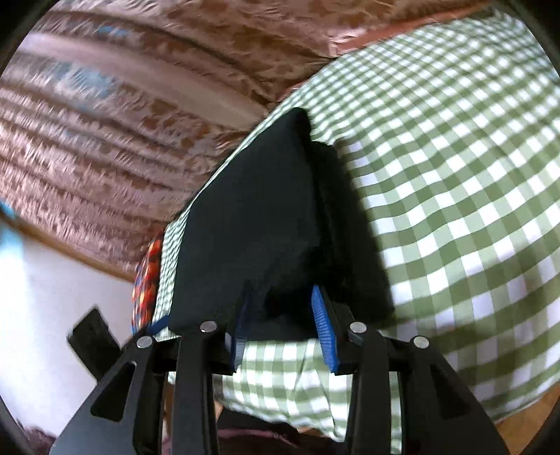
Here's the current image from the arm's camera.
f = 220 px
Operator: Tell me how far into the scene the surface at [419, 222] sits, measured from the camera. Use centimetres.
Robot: 14 cm
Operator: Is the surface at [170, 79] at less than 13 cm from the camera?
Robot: Nope
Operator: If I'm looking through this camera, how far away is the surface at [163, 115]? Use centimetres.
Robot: 40 cm
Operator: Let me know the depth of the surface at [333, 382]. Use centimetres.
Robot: 13 cm
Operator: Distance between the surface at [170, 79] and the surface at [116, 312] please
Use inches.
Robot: 72 in
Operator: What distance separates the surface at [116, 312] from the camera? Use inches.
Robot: 53 in
